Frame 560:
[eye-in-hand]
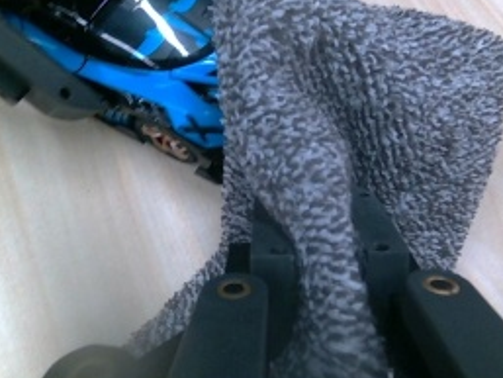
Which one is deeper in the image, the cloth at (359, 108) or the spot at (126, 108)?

spot at (126, 108)

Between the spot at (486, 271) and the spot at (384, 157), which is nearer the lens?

spot at (384, 157)

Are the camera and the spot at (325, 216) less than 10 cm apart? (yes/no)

Yes.

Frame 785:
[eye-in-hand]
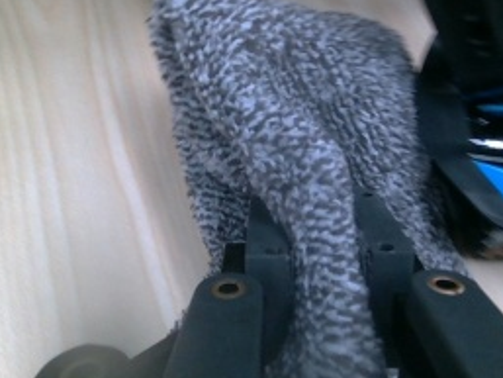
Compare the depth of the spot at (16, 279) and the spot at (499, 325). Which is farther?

spot at (16, 279)

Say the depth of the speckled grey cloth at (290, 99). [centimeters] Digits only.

9.2

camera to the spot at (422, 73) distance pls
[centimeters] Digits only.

11.1

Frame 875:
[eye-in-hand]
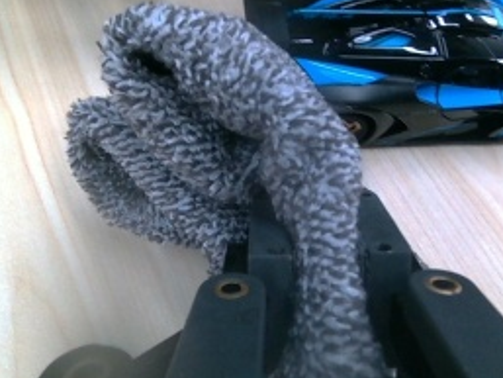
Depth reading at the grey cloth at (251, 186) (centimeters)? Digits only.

9.8

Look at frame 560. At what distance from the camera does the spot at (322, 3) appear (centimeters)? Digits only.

9.4

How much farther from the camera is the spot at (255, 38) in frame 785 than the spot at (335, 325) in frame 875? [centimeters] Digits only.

2.0

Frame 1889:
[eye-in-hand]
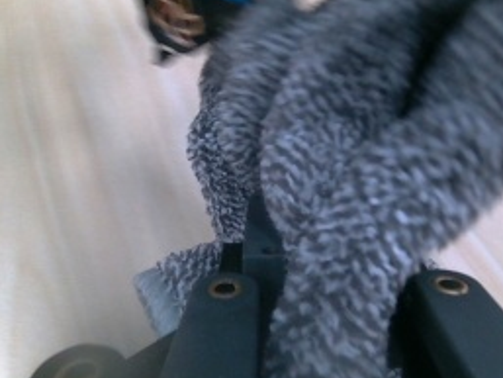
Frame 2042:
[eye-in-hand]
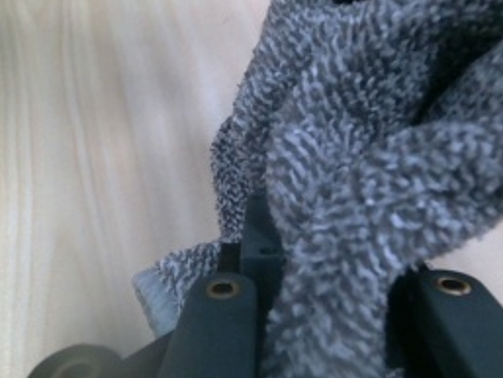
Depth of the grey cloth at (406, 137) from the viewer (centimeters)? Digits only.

7.3

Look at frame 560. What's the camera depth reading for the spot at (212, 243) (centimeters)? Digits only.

13.2

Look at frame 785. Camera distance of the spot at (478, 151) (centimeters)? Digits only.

11.6

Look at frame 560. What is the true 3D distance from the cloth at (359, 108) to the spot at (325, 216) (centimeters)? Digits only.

2.9

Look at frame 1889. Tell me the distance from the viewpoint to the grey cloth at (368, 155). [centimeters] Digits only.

7.6

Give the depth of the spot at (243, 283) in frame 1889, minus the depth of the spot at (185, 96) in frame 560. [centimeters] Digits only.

-5.0

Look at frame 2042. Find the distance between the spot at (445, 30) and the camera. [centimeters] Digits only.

7.6

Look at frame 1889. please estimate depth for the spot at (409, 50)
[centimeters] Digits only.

7.5

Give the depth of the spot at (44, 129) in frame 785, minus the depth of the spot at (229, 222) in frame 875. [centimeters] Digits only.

3.7

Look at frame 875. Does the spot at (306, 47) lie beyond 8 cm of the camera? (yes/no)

Yes.

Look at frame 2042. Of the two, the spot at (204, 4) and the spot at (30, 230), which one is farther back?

spot at (204, 4)

